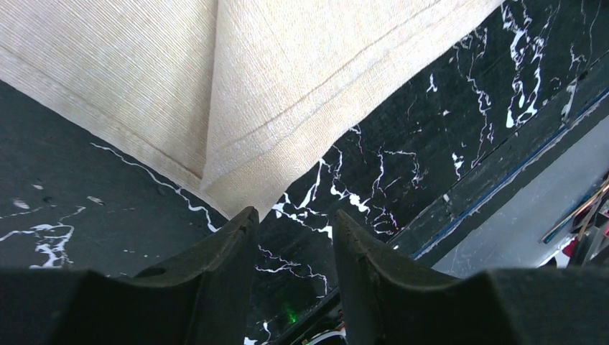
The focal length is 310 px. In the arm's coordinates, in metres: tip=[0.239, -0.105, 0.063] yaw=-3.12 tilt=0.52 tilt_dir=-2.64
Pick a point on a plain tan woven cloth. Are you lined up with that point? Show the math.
Plain tan woven cloth: at (222, 86)
Going straight down, the gripper lands at: (267, 175)
Error right in the image ≈ -0.018 m
Error up in the image ≈ 0.052 m
Image right, in the arm's axes = (cos(yaw), sin(yaw)) = (cos(-3.12), sin(-3.12)) = (-1.000, -0.022)
Image up, in the arm's axes = (-sin(yaw), cos(yaw)) = (0.022, -1.000)
Move = error right × image right + error up × image up = -0.018 × (-1.000, -0.022) + 0.052 × (0.022, -1.000) = (0.019, -0.052) m
Target = tip + move = (0.239, -0.105) + (0.019, -0.052) = (0.258, -0.157) m
Distance to move = √(0.019² + (-0.052)²) = 0.055 m
Lined up (within 0.02 m)? 0.055 ≥ 0.02, so no
